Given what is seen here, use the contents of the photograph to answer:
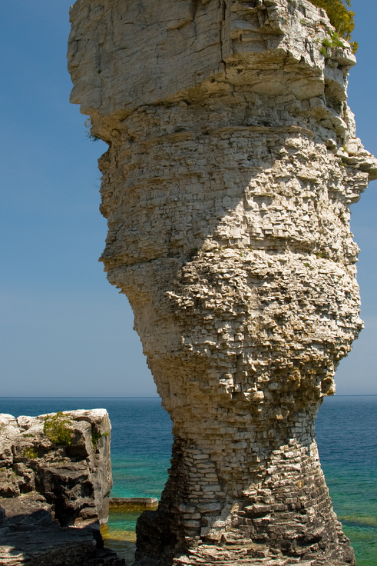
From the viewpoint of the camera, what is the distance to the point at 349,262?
11357 mm

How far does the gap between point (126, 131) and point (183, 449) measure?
5983 mm

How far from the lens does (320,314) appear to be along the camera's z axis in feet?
33.1

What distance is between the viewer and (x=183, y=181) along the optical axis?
33.0ft

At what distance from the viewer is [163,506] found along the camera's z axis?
10377 millimetres

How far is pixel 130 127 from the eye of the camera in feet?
35.1

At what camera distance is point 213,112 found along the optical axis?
33.6ft

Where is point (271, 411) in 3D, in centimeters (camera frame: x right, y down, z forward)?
(141, 217, 981)

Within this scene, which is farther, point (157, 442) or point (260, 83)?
point (157, 442)

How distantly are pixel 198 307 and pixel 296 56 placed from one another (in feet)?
15.0

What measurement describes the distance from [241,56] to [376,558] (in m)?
13.1

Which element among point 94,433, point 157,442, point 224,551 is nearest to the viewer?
point 224,551

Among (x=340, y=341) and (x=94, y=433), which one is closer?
(x=340, y=341)

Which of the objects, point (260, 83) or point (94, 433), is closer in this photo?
point (260, 83)

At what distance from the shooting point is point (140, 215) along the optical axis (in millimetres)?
10461

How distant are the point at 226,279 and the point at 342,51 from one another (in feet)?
16.2

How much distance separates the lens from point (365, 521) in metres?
19.5

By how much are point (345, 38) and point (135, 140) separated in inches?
195

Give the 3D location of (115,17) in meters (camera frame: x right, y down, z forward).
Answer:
(-1.42, -5.16, 10.95)

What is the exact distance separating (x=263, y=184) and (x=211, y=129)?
4.45 feet

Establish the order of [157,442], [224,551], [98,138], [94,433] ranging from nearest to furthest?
[224,551] → [98,138] → [94,433] → [157,442]

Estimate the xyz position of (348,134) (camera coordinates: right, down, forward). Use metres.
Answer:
(3.26, -3.02, 11.65)

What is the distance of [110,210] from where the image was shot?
11519 mm
